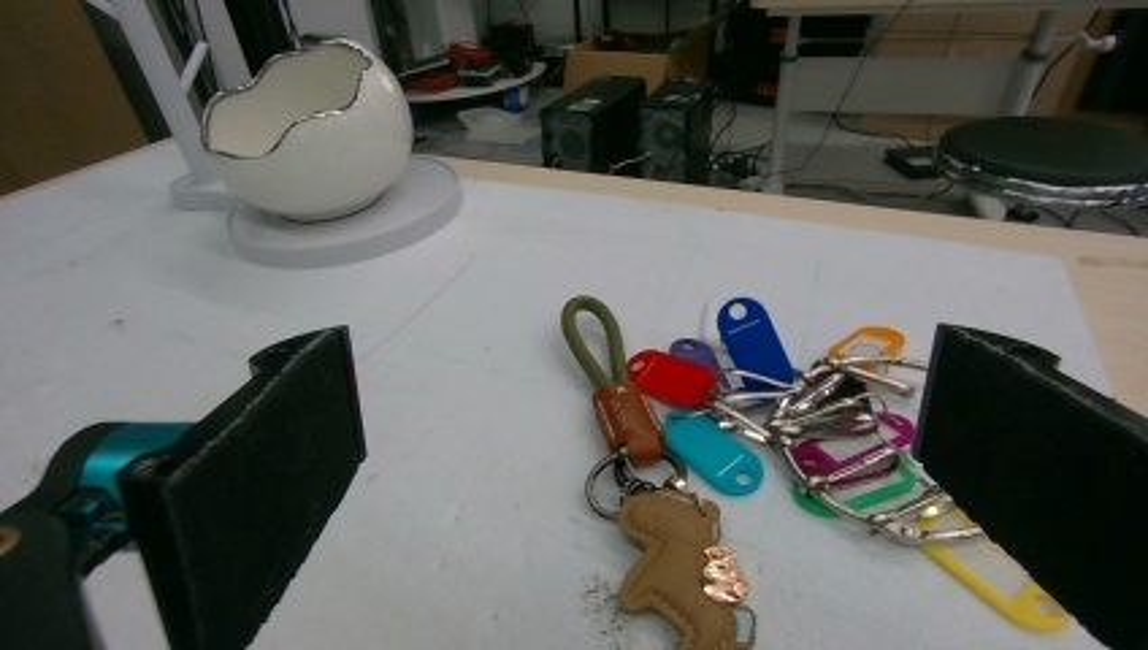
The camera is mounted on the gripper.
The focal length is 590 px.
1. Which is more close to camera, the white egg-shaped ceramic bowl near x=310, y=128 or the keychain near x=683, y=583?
The keychain.
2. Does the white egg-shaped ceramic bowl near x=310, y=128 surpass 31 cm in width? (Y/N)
N.
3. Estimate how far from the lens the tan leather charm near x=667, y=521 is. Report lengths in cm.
About 19.7 cm.
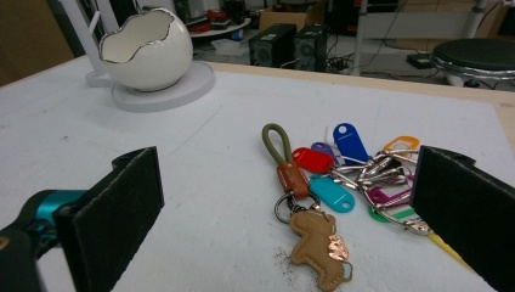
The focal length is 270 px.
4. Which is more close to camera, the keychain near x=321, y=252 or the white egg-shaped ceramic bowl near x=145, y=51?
The keychain.
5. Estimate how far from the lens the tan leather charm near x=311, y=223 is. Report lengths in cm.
About 19.7 cm.
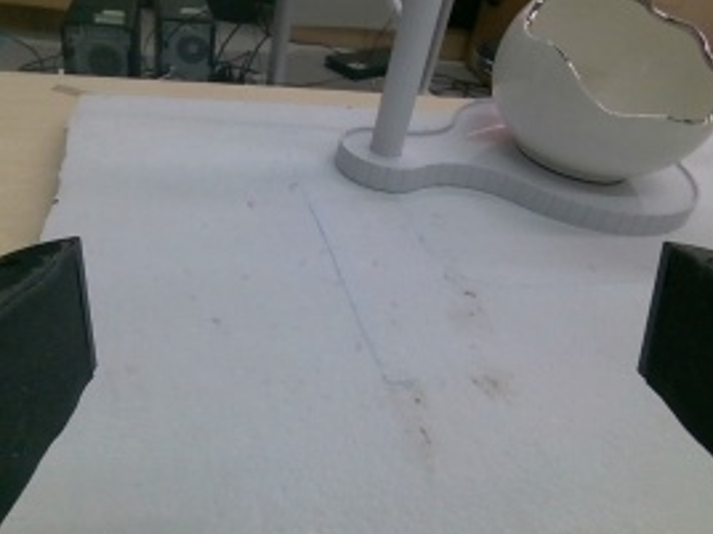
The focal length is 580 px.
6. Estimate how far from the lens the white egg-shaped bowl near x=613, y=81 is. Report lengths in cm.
About 40.3 cm.
